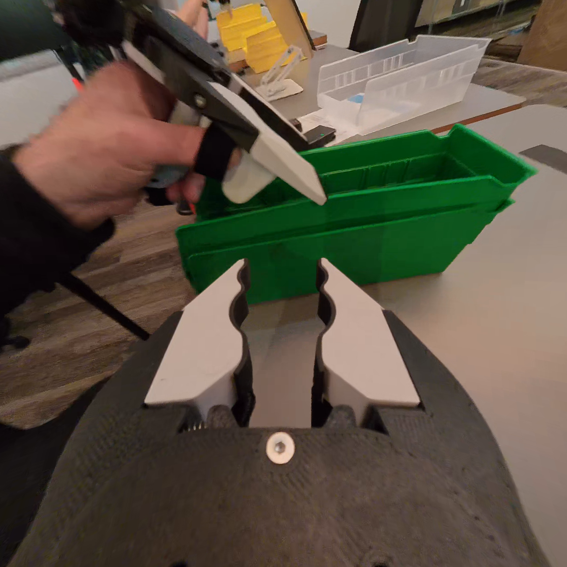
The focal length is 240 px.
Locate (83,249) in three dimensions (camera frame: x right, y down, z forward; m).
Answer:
(-0.160, -0.027, 0.190)

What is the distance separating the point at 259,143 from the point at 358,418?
15.5cm

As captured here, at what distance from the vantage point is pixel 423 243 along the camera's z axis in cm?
23.2

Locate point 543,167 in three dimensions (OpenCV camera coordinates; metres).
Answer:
(0.408, -0.182, 0.373)

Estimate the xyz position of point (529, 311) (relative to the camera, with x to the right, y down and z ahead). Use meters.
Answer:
(0.249, 0.029, 0.241)

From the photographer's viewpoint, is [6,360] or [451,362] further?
[6,360]

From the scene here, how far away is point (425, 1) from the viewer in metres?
3.429

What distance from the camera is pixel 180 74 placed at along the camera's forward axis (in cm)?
12.9

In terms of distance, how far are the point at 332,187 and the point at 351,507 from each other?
27.5cm

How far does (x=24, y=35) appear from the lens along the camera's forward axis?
220.9 cm

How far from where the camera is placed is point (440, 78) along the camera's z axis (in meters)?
0.501

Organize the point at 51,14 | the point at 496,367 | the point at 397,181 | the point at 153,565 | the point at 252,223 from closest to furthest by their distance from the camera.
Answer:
1. the point at 153,565
2. the point at 252,223
3. the point at 496,367
4. the point at 397,181
5. the point at 51,14

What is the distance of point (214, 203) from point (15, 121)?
537.0 centimetres

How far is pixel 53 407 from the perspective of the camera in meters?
0.992

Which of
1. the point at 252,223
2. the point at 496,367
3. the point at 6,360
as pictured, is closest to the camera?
the point at 252,223

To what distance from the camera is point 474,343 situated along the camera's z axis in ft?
0.760

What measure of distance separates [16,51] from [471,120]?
3.898m

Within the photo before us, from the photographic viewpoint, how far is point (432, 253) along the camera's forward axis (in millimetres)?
247

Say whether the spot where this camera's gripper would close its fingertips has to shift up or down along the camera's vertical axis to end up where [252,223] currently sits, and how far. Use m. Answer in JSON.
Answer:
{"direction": "up", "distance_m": 0.033}

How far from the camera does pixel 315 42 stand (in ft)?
4.133

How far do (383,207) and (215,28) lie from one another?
373.3 cm

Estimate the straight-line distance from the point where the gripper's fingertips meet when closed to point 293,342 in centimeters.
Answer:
13.9

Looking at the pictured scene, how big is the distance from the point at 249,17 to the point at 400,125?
1.387 m

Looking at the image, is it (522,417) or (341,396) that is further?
(522,417)

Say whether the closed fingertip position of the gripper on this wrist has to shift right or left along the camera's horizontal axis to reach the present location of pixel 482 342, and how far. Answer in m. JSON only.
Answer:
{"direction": "right", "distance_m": 0.193}

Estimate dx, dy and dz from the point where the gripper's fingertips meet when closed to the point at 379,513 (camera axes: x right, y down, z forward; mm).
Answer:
(16, 55, -111)

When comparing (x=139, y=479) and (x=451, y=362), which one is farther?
(x=451, y=362)
